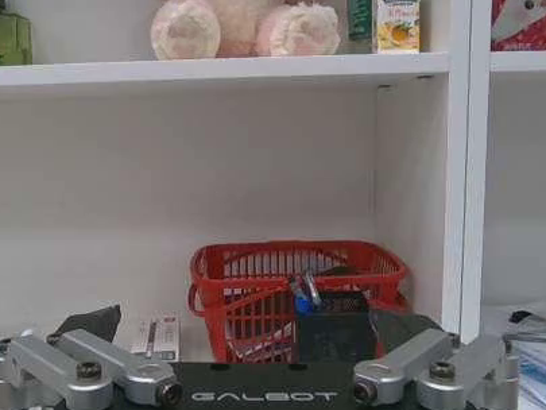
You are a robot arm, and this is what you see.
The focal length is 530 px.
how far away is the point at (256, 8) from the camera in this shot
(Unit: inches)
22.2 inches.

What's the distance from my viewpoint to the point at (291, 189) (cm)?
73.1 centimetres.

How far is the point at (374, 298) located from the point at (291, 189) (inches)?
8.0 inches.

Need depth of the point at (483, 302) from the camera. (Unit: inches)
30.9 inches.

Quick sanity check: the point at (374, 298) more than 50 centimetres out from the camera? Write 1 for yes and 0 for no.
1

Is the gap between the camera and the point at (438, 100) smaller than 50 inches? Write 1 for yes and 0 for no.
1

